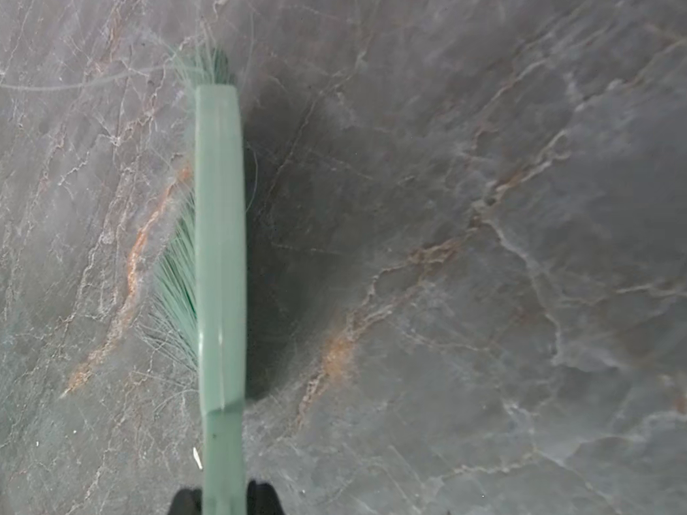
The point at [294, 388] lies at roughly 6.5 in from the camera.
The point at [185, 165] sits deeper in the scene than the point at [411, 17], by 1.5 in.
Looking through the camera, the point at [676, 508] is about 5.0 in away.
